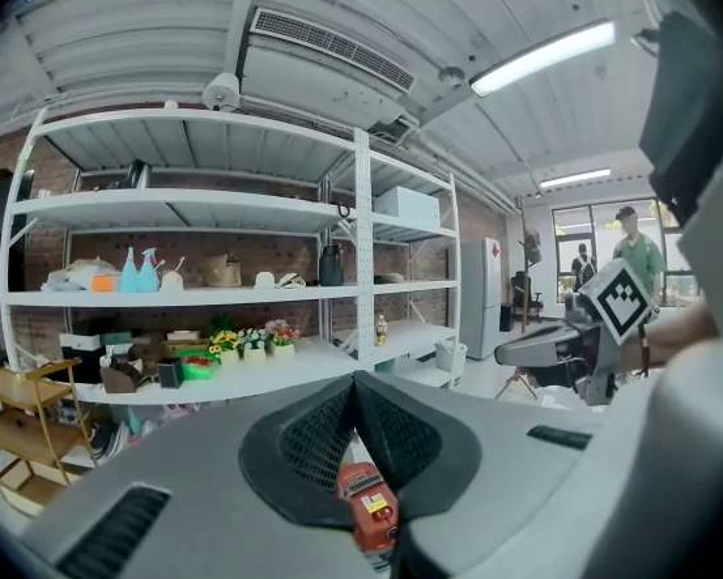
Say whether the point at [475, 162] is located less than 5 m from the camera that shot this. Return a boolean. True
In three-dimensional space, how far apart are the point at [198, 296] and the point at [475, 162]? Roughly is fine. Roughly 3.98 m
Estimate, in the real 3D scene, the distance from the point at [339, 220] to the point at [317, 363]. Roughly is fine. Roughly 0.84 m
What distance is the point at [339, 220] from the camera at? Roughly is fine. Roughly 1.13 m
